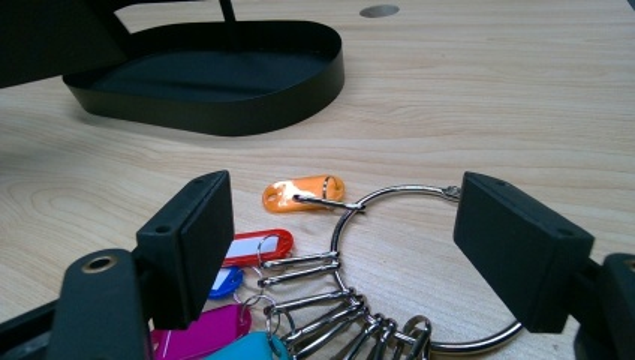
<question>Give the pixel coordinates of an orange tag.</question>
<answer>(303, 194)</answer>
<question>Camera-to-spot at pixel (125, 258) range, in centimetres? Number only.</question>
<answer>6.4</answer>
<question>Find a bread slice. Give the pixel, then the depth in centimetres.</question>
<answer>not found</answer>
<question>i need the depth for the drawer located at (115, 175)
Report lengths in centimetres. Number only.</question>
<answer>not in view</answer>
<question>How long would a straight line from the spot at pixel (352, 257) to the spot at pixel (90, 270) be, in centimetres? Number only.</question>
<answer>11.4</answer>
